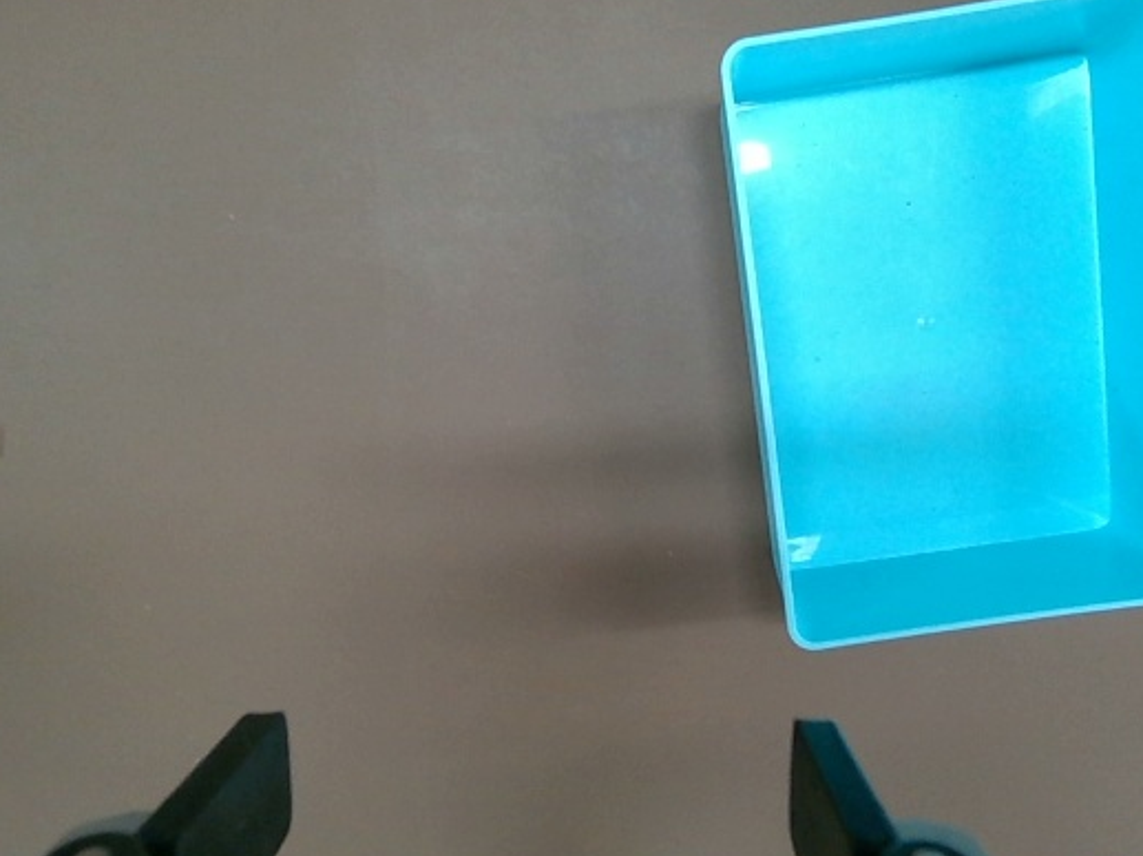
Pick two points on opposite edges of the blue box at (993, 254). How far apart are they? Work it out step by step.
True span ~ 31.7 cm
Opposite edges: (965, 7), (1036, 616)
Span in pixels = sqrt((1036 - 965)**2 + (616 - 7)**2) = 613 px
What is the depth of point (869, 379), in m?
0.540
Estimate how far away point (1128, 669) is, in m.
0.567
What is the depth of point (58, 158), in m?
0.533
